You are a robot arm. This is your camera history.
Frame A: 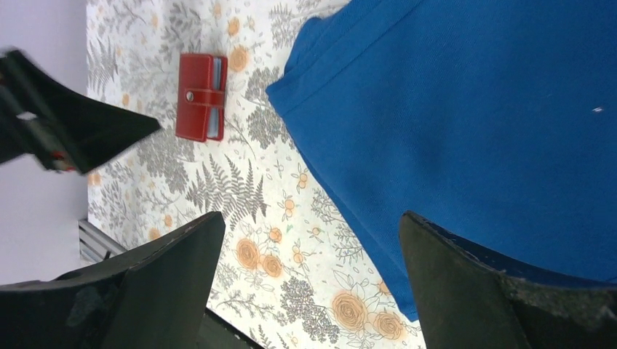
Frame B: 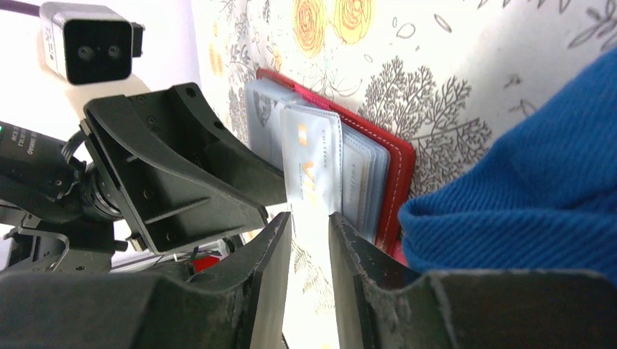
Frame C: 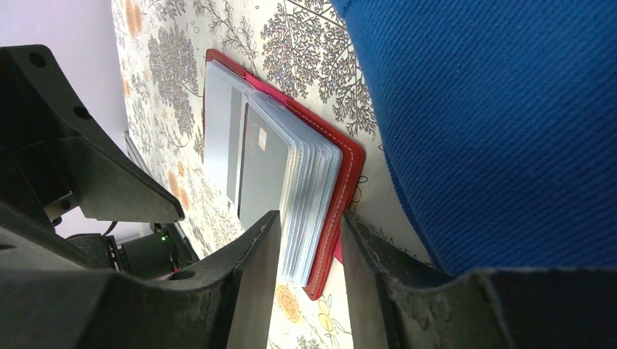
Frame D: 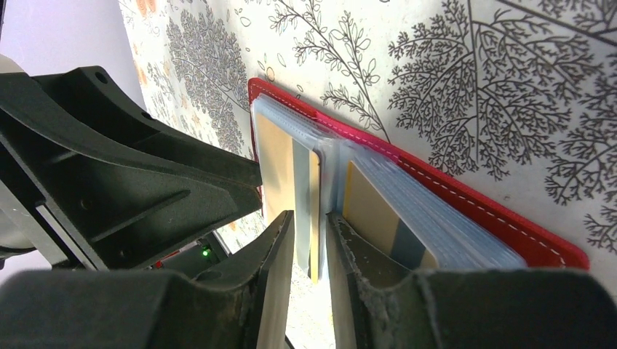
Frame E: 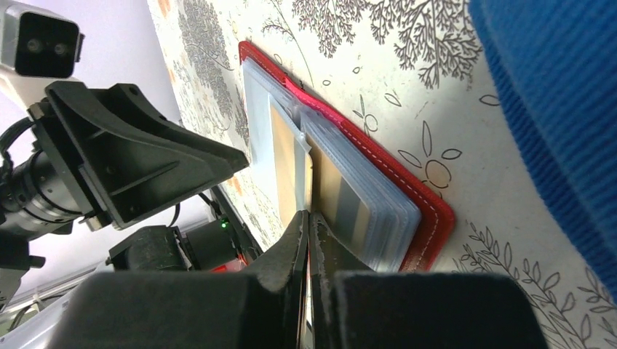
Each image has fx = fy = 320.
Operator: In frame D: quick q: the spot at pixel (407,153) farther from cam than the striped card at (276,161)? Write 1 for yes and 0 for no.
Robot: 0
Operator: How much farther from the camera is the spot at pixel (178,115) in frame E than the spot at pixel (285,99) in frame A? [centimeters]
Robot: 31.4cm
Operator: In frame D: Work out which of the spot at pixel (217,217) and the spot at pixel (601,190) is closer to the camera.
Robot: the spot at pixel (601,190)
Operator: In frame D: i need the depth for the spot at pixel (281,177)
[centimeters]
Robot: 16.8cm
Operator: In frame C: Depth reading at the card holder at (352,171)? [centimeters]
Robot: 13.8cm
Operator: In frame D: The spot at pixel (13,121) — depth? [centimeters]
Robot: 12.8cm
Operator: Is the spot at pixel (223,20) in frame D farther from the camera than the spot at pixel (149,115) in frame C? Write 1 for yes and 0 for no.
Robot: 0
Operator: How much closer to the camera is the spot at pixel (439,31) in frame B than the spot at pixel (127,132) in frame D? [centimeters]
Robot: 8.6cm
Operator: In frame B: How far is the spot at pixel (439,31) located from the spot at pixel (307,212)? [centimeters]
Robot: 12.1cm
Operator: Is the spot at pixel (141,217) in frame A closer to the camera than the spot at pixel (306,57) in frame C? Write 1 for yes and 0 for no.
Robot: 0
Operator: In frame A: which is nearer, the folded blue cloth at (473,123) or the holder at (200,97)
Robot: the folded blue cloth
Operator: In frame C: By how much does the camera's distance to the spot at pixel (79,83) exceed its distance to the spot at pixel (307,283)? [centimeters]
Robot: 34.7cm
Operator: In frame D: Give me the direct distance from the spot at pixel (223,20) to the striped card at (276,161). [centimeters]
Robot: 9.3cm
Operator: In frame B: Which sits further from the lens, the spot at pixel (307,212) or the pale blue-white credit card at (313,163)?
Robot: the spot at pixel (307,212)
